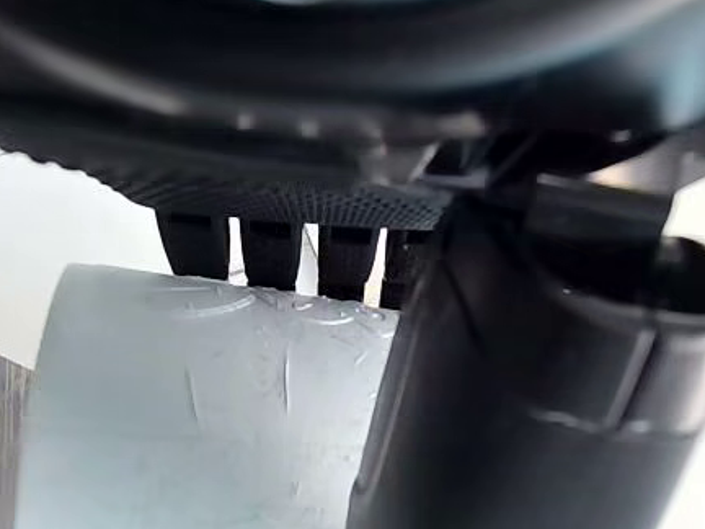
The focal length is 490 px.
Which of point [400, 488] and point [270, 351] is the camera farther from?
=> point [270, 351]
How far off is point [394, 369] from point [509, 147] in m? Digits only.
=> 0.033
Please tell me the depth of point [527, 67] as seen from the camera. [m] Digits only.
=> 0.049
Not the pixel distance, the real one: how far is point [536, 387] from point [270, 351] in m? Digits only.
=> 0.066
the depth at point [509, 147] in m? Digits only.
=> 0.060
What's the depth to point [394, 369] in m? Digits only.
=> 0.071
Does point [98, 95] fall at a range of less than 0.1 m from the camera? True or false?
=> True
